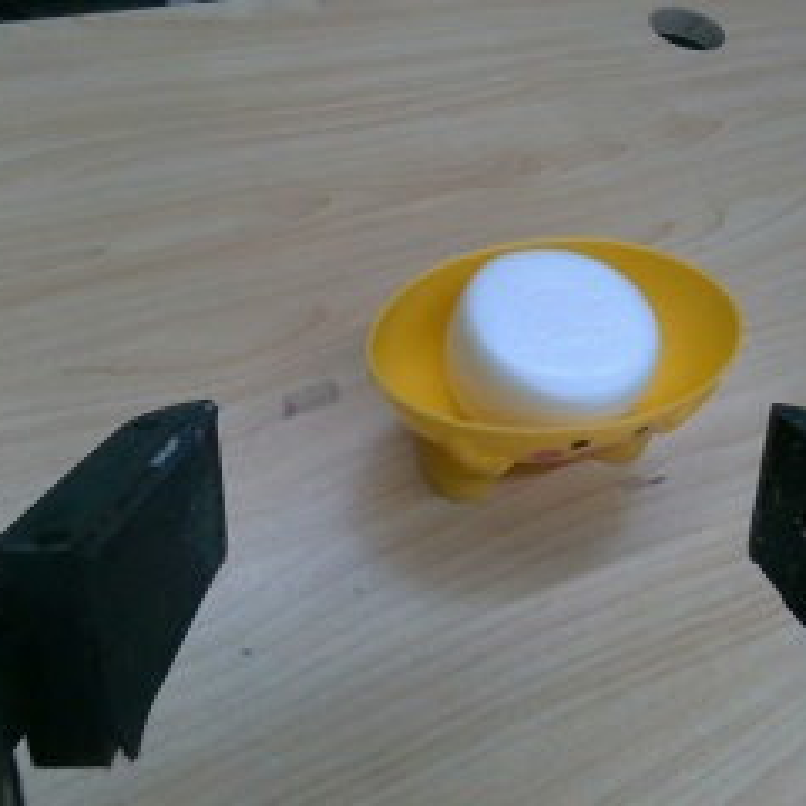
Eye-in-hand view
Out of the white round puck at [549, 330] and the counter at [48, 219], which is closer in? white round puck
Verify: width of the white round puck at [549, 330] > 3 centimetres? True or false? true
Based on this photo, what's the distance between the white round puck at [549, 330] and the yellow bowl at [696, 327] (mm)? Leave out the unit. 63
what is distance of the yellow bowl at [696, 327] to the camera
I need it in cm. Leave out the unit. 24.8
